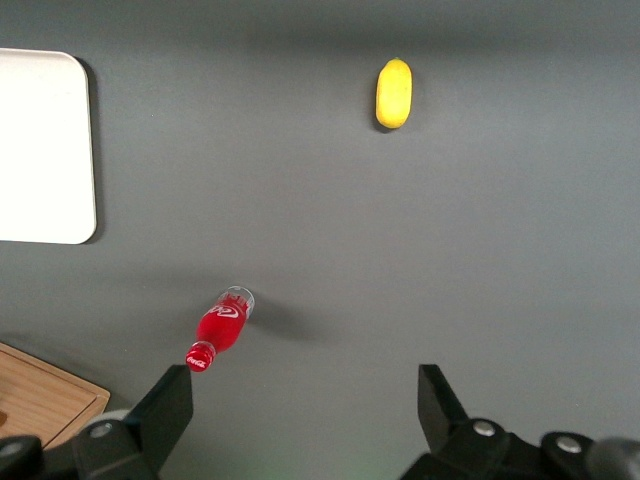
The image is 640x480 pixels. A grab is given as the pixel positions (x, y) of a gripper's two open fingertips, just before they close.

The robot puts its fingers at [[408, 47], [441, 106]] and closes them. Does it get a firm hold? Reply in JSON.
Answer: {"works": false, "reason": "misses"}

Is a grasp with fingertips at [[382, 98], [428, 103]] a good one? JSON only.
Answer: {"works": false, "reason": "finger_hits_object"}

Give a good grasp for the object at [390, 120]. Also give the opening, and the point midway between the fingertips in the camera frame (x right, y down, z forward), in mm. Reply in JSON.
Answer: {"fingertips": [[367, 94], [415, 96]], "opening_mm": 65, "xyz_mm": [91, -197, 522]}

